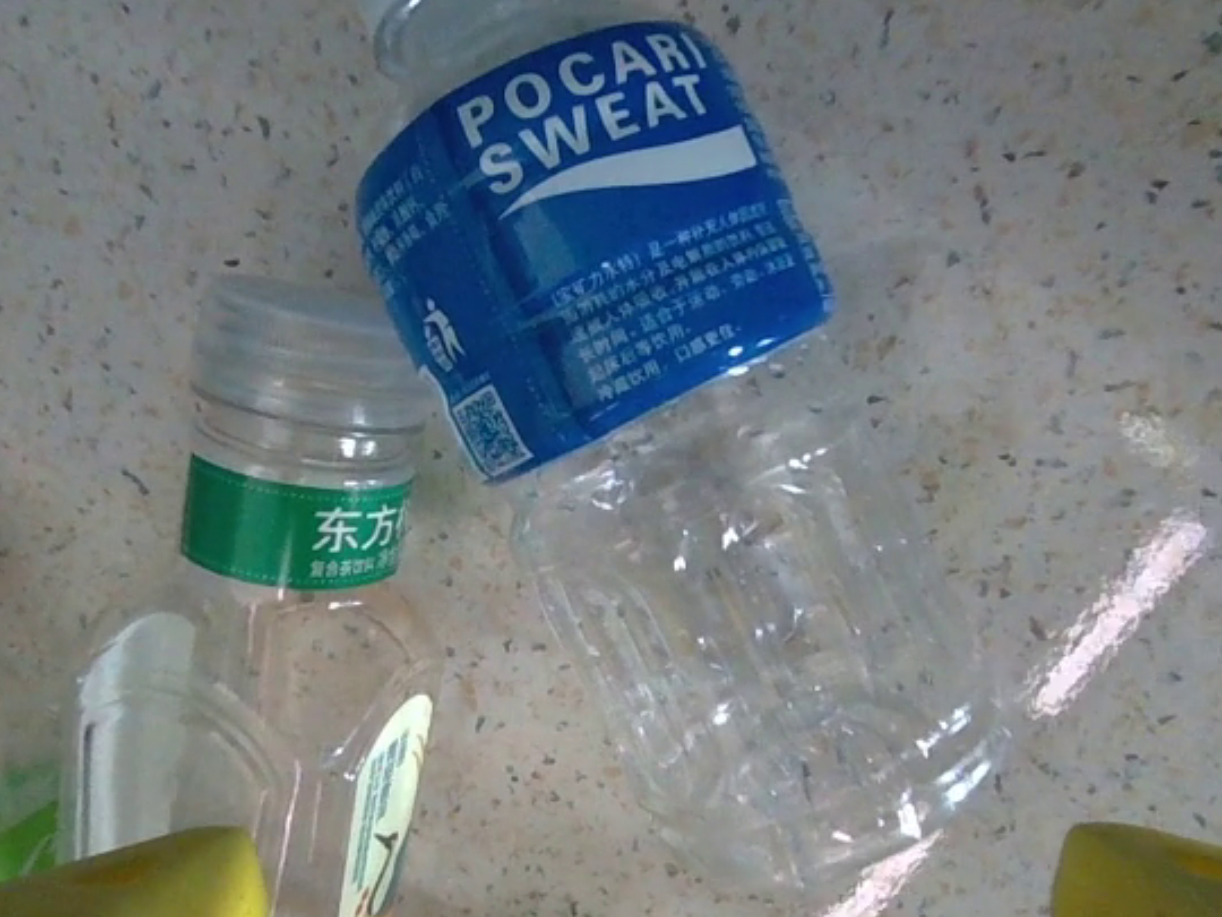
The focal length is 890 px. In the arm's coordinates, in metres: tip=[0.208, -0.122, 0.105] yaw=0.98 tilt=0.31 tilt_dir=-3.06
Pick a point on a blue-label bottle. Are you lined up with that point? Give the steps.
Blue-label bottle: at (639, 395)
Spot straight below the gripper: (741, 605)
Error right in the picture: about -0.008 m
Error up in the picture: about 0.048 m
Picture right, in the arm's axes = (cos(yaw), sin(yaw)) = (cos(0.98), sin(0.98)) = (0.557, 0.830)
Picture up, in the arm's axes = (-sin(yaw), cos(yaw)) = (-0.830, 0.557)
Move = error right * picture right + error up * picture up = -0.008 * (0.557, 0.830) + 0.048 * (-0.830, 0.557) = (-0.044, 0.020) m
New position = tip + move = (0.208, -0.122) + (-0.044, 0.020) = (0.164, -0.102) m
Length of the move = sqrt((-0.044)^2 + 0.020^2) = 0.048 m
Lined up (within 0.02 m)? 0.048 >= 0.02, so no
